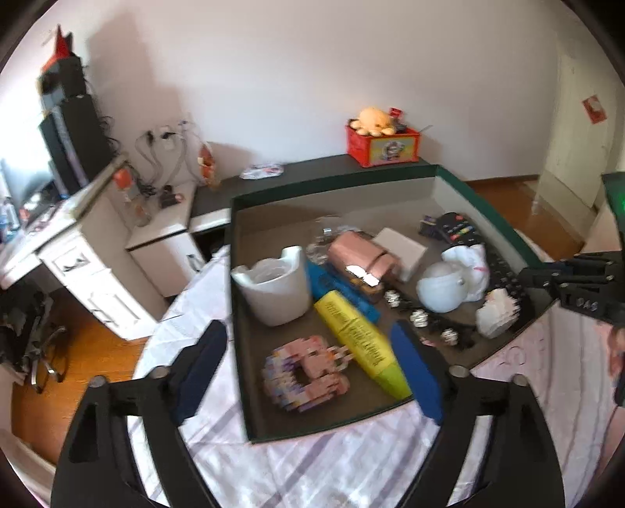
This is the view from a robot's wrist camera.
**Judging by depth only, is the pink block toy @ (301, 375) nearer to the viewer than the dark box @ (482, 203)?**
yes

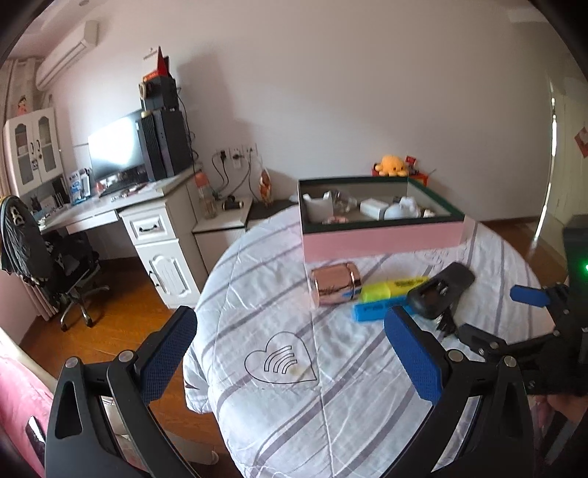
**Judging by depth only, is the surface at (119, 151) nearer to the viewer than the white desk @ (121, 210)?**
no

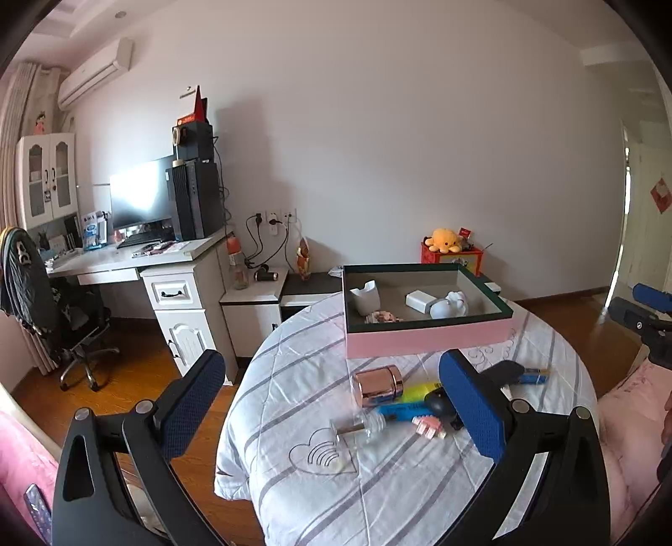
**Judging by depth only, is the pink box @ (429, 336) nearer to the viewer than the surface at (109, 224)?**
yes

